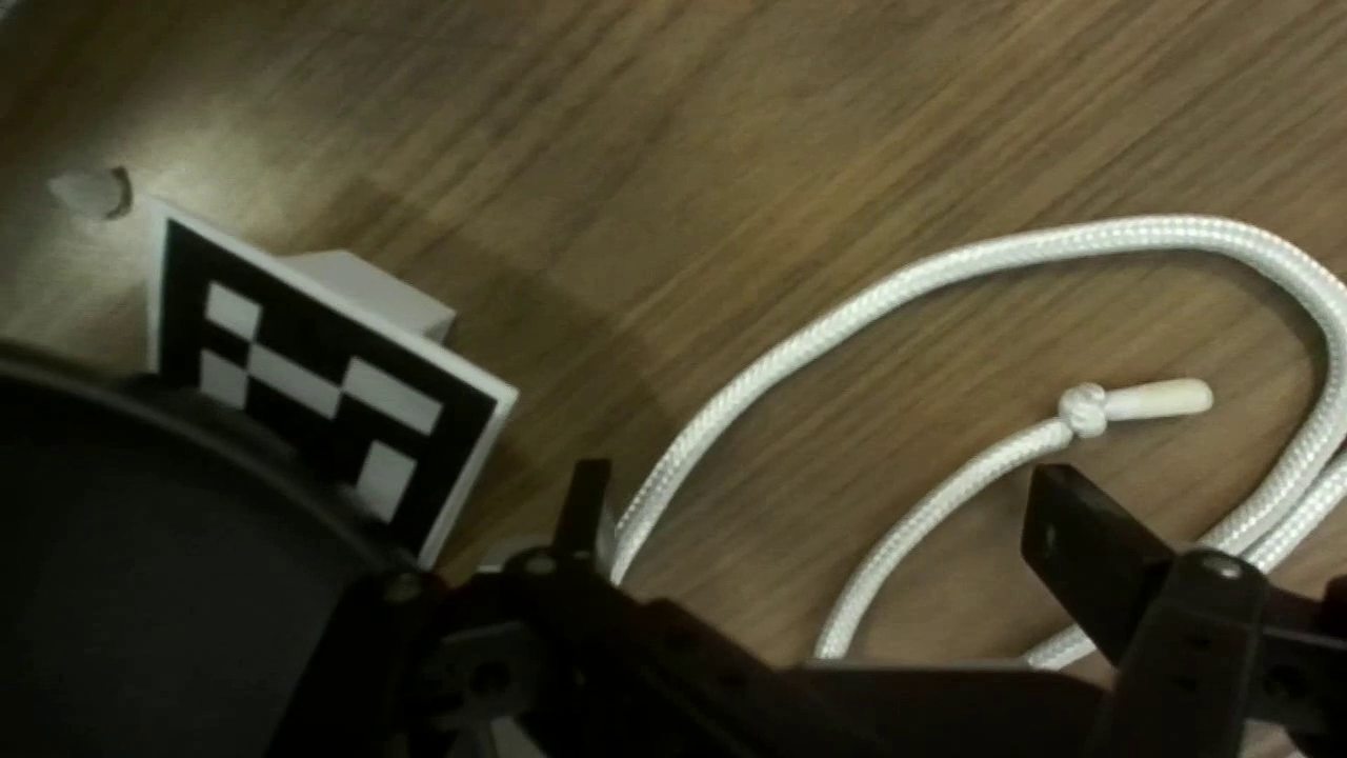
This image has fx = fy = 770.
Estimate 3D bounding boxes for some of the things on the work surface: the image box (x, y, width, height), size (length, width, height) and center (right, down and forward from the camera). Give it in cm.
- black and white marker: [148, 201, 369, 366], [6.6, 4.8, 3.0], [-6.6, 0.2, 15.1] cm

